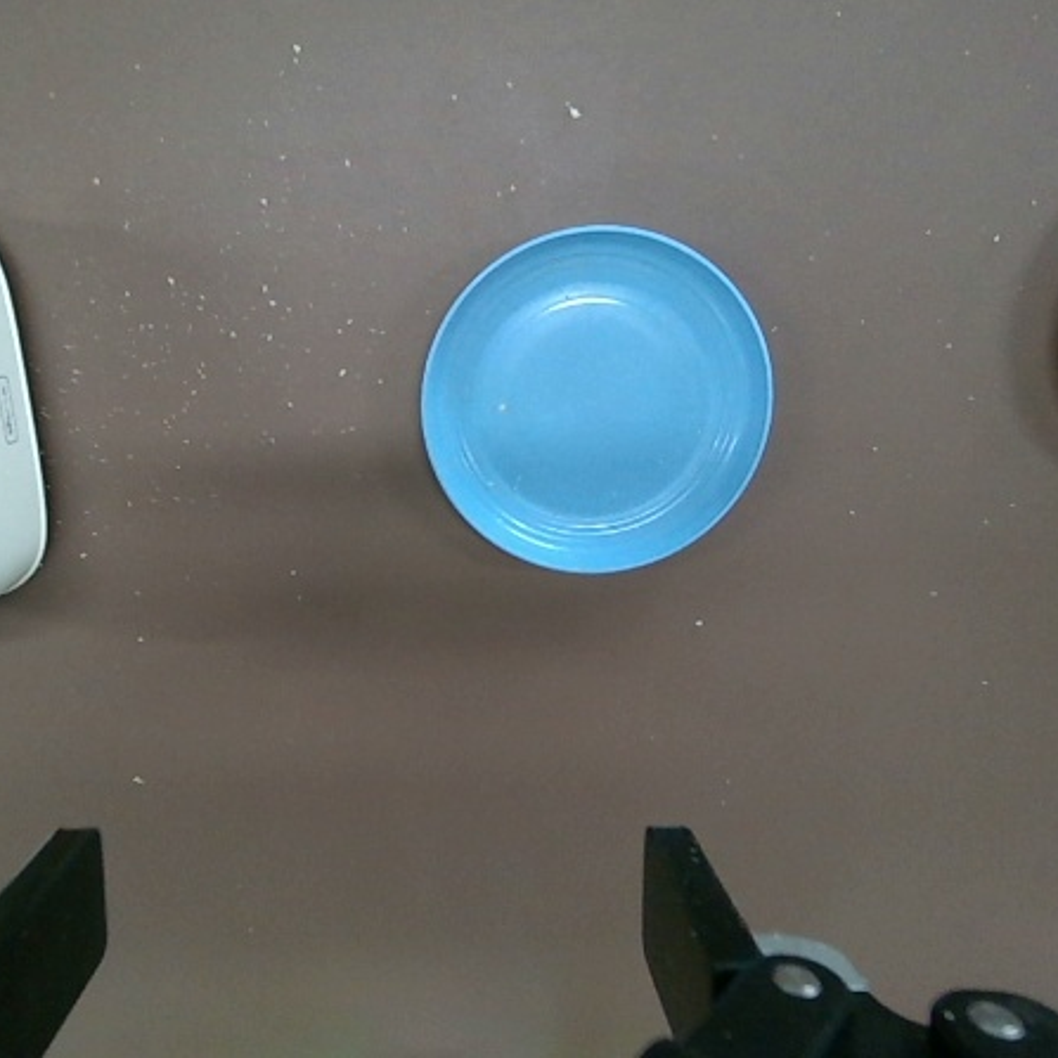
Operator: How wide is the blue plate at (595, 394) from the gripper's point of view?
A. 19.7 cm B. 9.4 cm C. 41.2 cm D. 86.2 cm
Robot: A
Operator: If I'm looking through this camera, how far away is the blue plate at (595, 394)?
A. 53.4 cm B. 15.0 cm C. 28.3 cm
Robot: A
